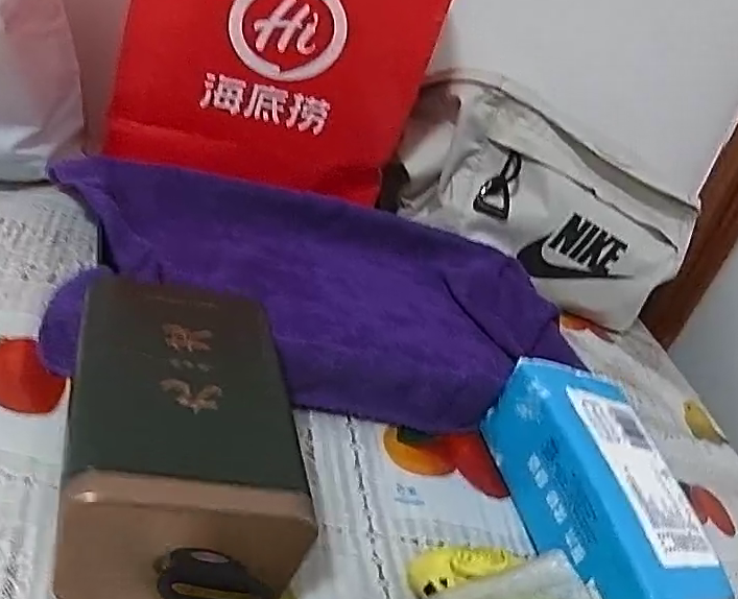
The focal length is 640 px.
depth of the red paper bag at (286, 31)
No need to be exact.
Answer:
About 45 cm.
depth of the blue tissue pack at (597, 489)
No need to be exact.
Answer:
About 29 cm.
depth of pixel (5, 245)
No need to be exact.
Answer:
About 35 cm.
